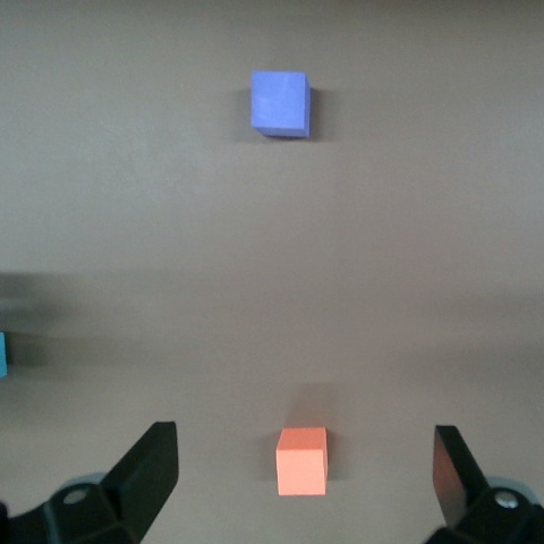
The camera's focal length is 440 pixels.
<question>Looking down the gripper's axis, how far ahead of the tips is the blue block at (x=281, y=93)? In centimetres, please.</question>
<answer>35.0cm</answer>
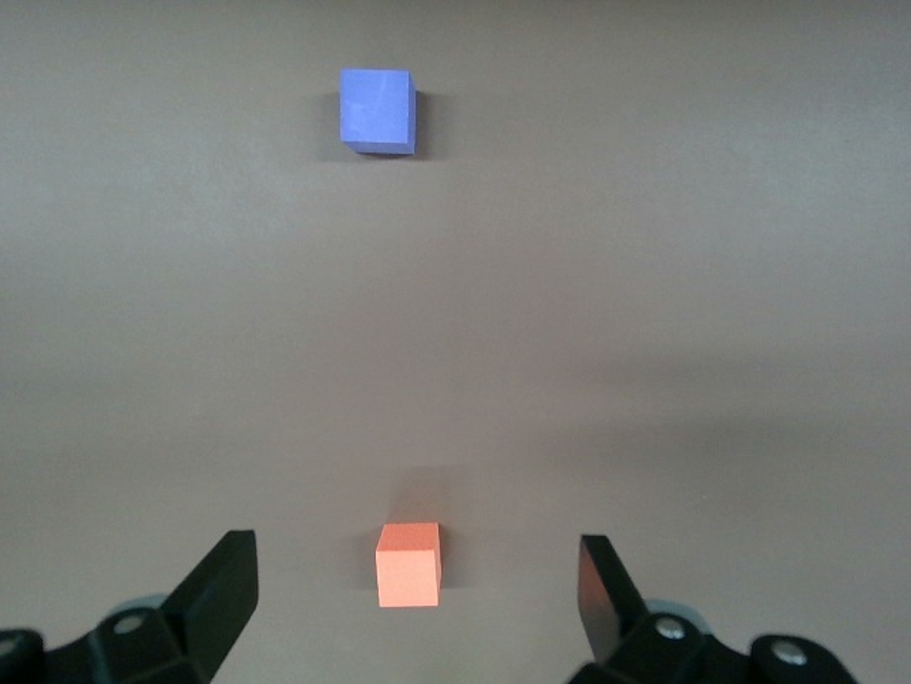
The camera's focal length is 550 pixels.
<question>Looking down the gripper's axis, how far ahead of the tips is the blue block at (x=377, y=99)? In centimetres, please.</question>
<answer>34.2cm</answer>
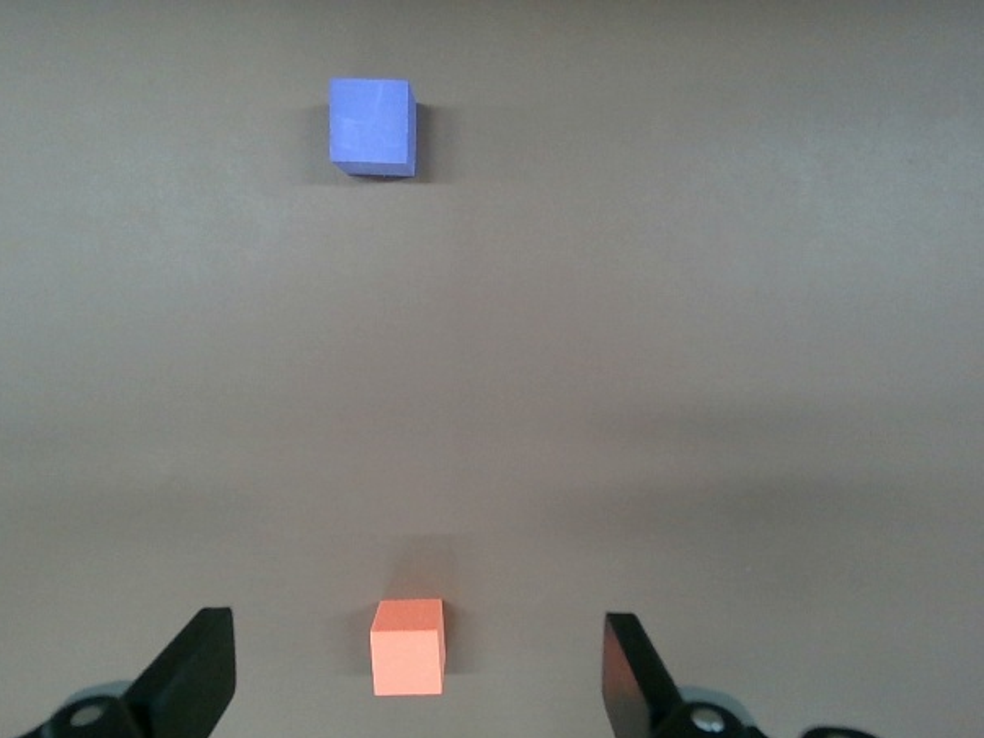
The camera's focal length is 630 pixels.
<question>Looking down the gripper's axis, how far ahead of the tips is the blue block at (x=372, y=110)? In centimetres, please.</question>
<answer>34.1cm</answer>
